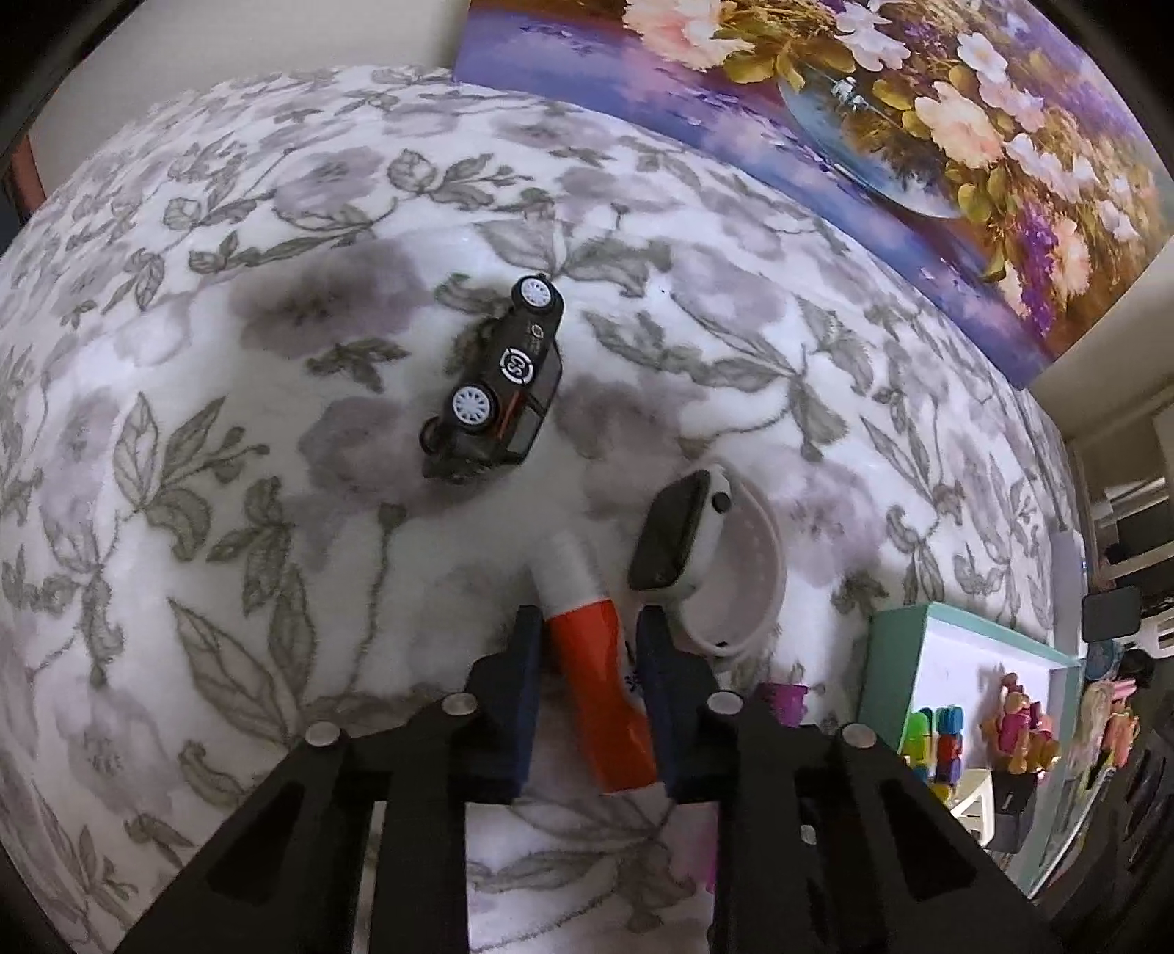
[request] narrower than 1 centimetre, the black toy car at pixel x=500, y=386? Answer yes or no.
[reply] no
